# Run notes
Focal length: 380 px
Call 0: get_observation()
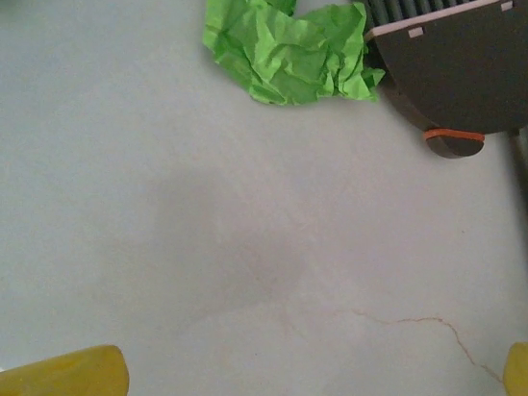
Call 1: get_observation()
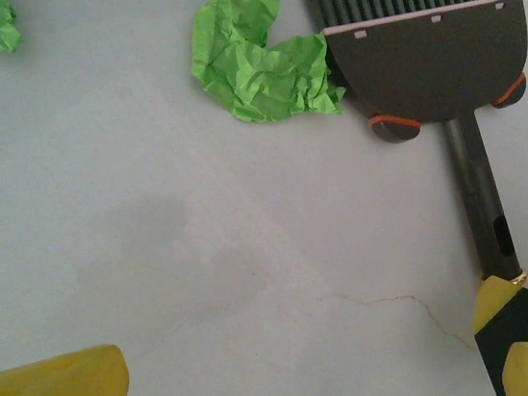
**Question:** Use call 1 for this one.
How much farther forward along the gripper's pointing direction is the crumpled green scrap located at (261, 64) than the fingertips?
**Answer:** Approx. 4.9 inches.

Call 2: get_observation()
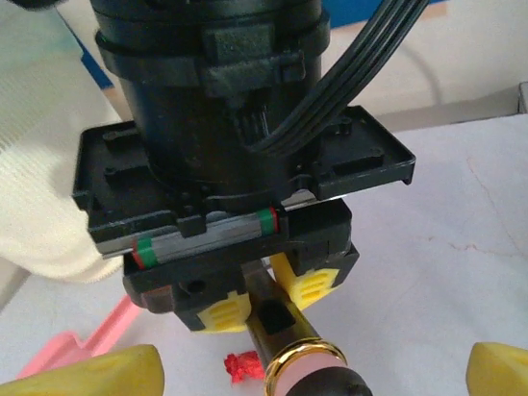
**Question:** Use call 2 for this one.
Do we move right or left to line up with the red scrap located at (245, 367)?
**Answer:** Left.

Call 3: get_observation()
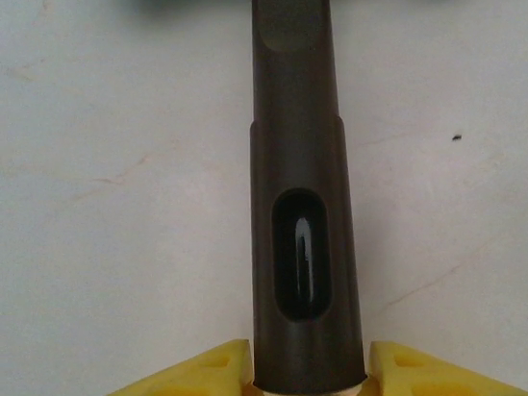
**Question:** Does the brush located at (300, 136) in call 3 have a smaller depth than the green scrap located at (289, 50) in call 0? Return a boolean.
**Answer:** True

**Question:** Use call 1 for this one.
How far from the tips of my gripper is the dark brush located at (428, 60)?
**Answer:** Approx. 7.6 inches.

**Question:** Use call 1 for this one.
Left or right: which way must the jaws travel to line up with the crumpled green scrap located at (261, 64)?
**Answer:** Left.

